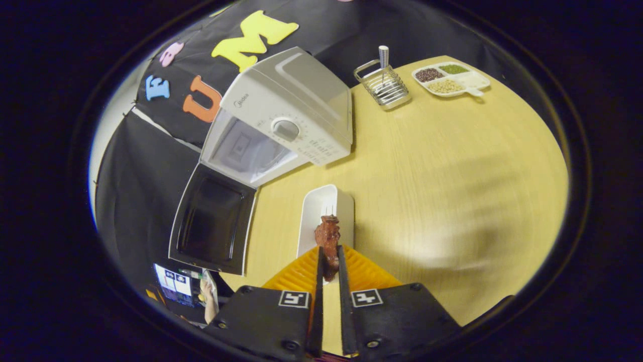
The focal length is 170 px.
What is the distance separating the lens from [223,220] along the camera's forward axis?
1.373 ft

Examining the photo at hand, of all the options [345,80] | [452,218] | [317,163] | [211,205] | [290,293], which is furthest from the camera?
[345,80]

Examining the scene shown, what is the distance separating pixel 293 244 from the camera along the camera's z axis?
30.9 cm

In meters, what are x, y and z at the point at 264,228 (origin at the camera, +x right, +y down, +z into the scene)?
(-0.164, 0.139, 0.416)

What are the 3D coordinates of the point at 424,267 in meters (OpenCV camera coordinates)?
(0.117, 0.108, 0.135)

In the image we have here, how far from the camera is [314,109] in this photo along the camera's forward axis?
217 mm

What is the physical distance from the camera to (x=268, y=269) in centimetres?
32.3

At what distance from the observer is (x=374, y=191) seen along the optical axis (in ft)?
0.793

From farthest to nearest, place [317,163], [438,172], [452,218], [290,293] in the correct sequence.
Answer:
[317,163]
[438,172]
[452,218]
[290,293]

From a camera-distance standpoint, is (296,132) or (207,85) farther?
(207,85)

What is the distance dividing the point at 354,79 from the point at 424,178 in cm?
56.1

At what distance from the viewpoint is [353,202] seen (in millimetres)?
246

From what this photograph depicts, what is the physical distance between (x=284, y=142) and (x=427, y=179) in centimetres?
23.7

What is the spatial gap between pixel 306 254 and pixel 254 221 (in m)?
0.418

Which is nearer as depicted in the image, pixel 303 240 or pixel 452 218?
pixel 452 218

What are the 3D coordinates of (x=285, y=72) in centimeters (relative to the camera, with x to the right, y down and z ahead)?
(-6.0, -20.1, 18.9)

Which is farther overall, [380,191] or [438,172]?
[380,191]

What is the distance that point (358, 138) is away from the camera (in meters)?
0.326

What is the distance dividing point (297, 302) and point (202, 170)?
537 millimetres

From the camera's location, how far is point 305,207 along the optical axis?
25.8 cm

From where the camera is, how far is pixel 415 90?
26.4 centimetres

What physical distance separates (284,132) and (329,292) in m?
0.290

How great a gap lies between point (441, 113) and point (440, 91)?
72 mm
